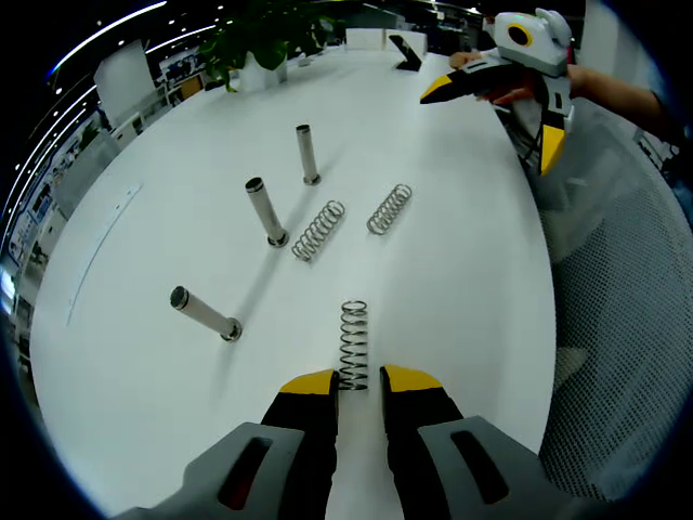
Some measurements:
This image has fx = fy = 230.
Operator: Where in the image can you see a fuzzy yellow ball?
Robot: The camera can't see the fuzzy yellow ball from here.
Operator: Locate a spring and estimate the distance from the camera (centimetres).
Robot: x=352, y=341, 13.6 centimetres
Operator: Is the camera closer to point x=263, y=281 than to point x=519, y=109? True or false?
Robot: True.
